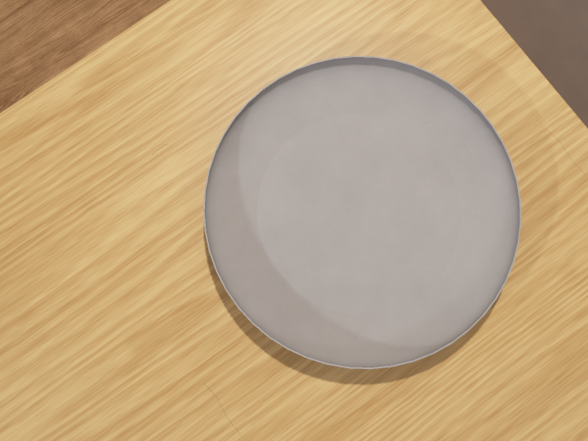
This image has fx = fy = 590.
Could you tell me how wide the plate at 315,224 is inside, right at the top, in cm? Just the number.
24.1
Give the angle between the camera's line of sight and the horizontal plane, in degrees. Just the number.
81
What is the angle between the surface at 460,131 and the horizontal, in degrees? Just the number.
21
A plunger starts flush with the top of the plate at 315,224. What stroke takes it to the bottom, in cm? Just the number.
2.3
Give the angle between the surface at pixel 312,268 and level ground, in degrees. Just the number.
0
